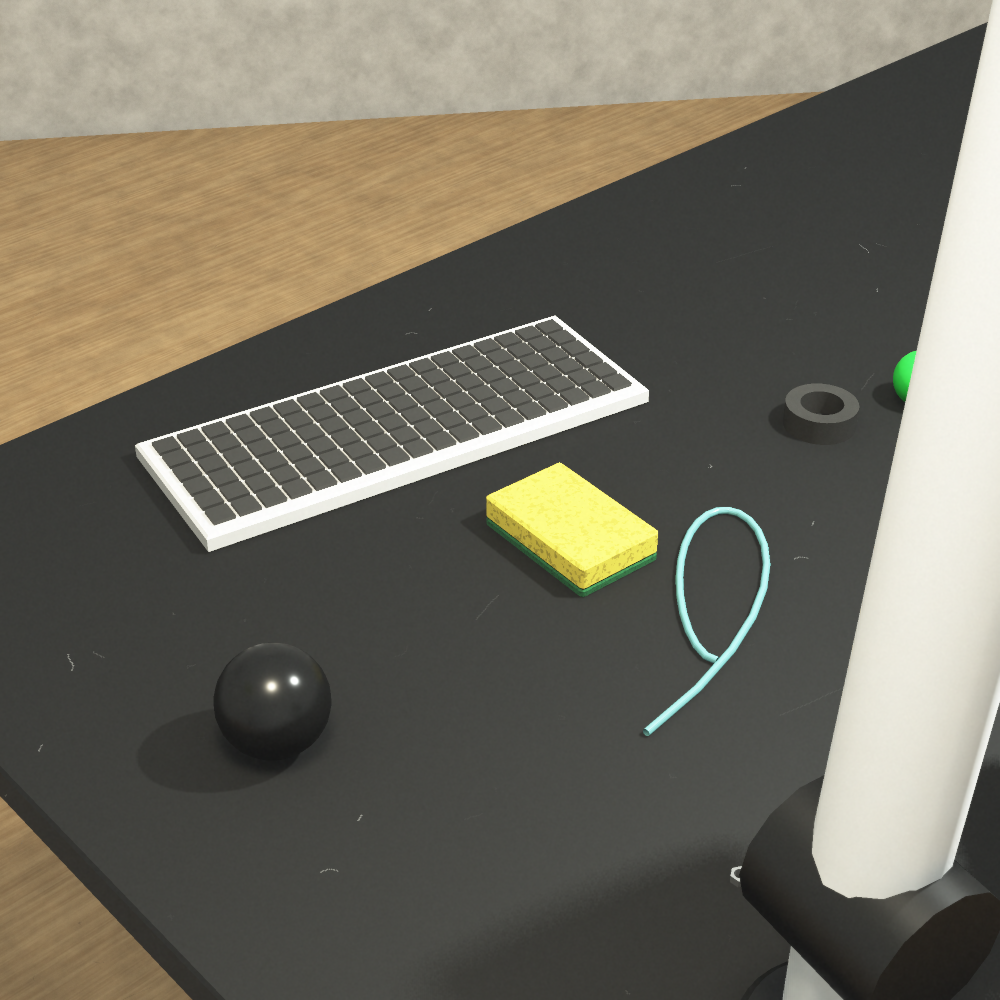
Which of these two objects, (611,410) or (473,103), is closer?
(611,410)

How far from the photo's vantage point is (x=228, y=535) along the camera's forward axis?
112.6 centimetres

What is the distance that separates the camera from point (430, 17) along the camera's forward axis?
144.83 inches

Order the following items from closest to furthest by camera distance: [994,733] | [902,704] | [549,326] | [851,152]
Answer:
1. [902,704]
2. [994,733]
3. [549,326]
4. [851,152]

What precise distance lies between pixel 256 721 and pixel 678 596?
299 millimetres

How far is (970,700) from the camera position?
623 millimetres

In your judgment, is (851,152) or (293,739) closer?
(293,739)

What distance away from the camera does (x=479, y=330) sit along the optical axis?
136.3 cm

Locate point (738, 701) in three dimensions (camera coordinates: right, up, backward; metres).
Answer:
(0.143, -0.121, -1.011)

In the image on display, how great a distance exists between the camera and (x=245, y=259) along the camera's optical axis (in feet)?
10.684

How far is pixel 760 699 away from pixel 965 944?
1.053 ft

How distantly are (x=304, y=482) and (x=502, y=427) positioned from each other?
0.508 ft

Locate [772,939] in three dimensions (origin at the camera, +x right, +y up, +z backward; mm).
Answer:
(140, -226, -867)

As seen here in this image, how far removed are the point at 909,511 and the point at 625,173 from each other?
10.040 feet

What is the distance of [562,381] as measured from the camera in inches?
49.95

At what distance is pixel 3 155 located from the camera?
3.634 meters

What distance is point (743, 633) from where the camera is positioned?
1.055 meters
